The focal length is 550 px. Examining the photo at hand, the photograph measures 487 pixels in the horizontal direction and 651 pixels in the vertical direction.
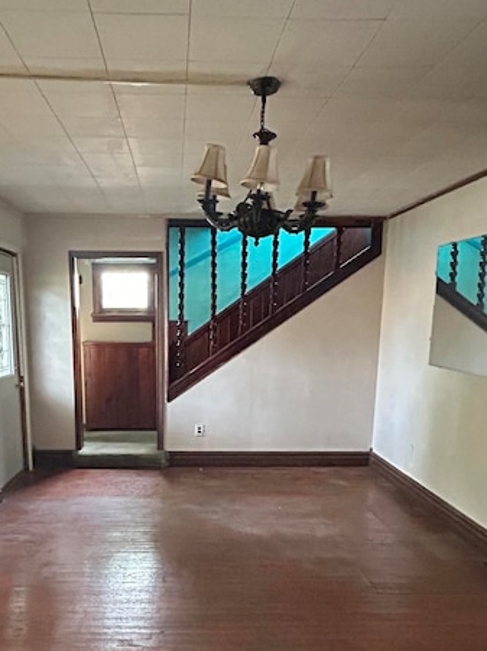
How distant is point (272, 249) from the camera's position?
6.09 metres

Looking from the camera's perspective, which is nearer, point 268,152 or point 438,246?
point 268,152

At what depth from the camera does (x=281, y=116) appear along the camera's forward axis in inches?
115

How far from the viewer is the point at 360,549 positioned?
3590 mm

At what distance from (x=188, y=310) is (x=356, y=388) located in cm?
209

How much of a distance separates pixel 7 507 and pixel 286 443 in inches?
113

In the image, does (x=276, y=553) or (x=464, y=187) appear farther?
(x=464, y=187)

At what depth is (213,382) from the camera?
18.4 ft

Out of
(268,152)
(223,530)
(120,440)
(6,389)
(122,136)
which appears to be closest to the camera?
(268,152)

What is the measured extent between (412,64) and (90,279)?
5012 millimetres

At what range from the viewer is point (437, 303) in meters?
4.55

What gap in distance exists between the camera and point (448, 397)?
171 inches

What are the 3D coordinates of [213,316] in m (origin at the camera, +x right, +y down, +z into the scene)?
(-0.34, -0.05, 5.76)

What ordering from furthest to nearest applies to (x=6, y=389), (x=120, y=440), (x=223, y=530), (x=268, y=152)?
(x=120, y=440)
(x=6, y=389)
(x=223, y=530)
(x=268, y=152)

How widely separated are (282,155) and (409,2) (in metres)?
1.63

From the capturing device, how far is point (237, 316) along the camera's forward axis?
5932 millimetres

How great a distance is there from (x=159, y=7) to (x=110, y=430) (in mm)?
5416

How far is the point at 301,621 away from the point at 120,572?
112cm

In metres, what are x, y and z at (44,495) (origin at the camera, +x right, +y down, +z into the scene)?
(-1.74, 1.48, 4.43)

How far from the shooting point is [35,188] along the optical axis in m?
4.31

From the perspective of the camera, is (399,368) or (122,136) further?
(399,368)

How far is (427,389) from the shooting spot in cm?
469

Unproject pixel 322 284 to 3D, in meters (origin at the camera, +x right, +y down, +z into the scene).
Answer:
(0.76, -0.35, 5.76)
